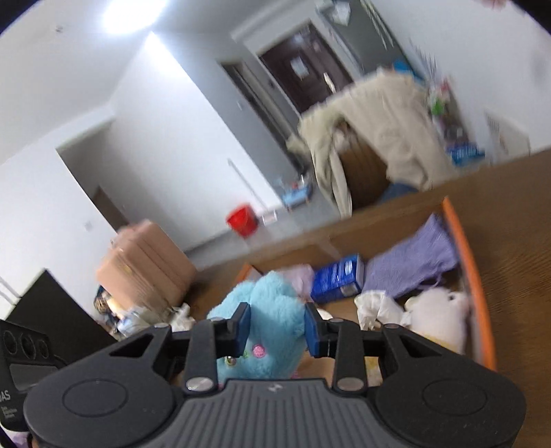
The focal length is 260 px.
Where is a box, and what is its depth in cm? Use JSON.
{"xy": [472, 276], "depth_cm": 16.8}
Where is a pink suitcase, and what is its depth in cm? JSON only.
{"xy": [145, 272], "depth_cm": 57.7}
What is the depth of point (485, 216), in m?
0.275
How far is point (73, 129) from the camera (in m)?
2.178
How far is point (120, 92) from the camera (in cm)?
240.2
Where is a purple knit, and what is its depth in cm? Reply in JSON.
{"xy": [413, 265], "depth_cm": 25.9}
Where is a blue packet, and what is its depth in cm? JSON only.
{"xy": [338, 279], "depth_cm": 33.4}
